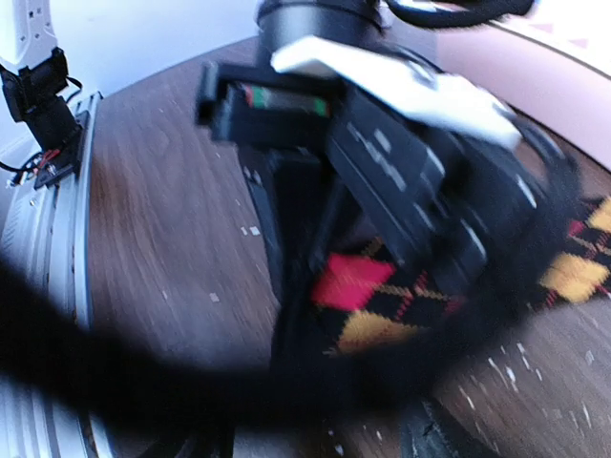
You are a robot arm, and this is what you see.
Checking: how far is the sock near [382, 306] from my camera right now? Answer: 0.159 m
Depth reading at the spot at [96, 302]? Answer: 0.181 m
The spot at [483, 401] is how far from the camera? Answer: 0.119 m
distance camera the spot at [289, 116] Answer: 0.107 m
